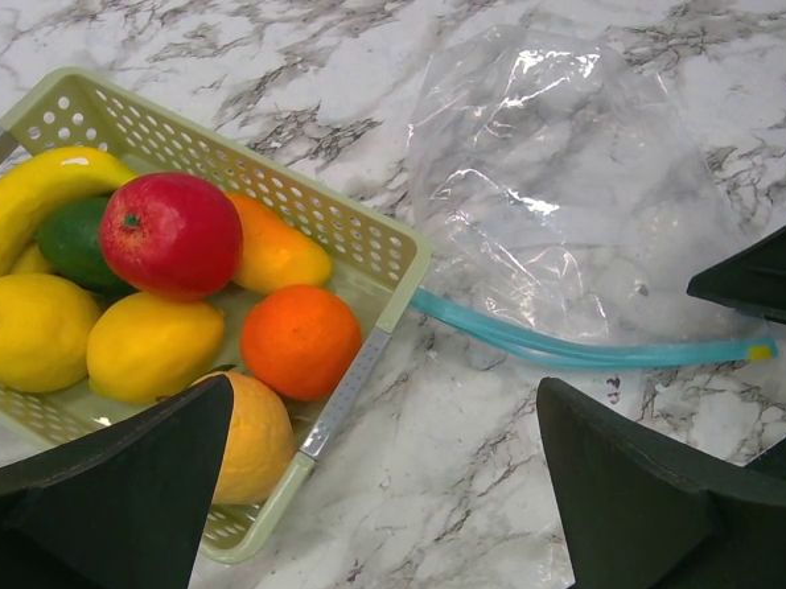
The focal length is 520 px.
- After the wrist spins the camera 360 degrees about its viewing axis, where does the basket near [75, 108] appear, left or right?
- left
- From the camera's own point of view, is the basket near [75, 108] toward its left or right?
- left
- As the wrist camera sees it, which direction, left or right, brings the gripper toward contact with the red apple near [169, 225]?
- left
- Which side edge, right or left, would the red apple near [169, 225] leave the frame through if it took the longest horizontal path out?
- right
